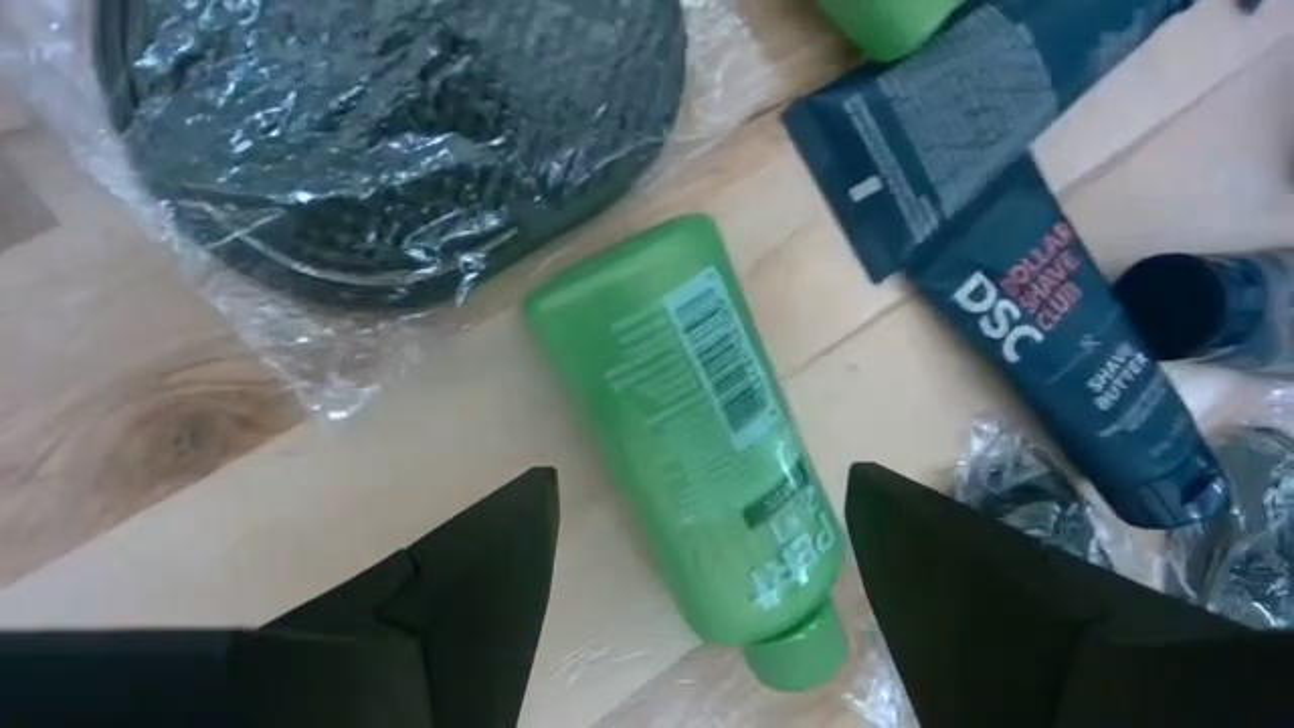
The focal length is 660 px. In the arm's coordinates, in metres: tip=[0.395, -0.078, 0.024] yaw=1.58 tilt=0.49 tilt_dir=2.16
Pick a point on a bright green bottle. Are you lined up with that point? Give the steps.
Bright green bottle: at (698, 456)
Spot straight below the gripper: (697, 478)
Error right in the picture ≈ 0.001 m
Error up in the picture ≈ 0.004 m
Picture right, in the arm's axes = (cos(yaw), sin(yaw)) = (cos(1.58), sin(1.58)) = (-0.009, 1.000)
Picture up, in the arm's axes = (-sin(yaw), cos(yaw)) = (-1.000, -0.009)
Move = error right * picture right + error up * picture up = 0.001 * (-0.009, 1.000) + 0.004 * (-1.000, -0.009) = (-0.004, 0.001) m
Goal = tip + move = (0.395, -0.078) + (-0.004, 0.001) = (0.391, -0.077) m
Length of the move = sqrt((-0.004)^2 + 0.001^2) = 0.004 m
Lined up (within 0.02 m)? 0.004 < 0.02, so yes
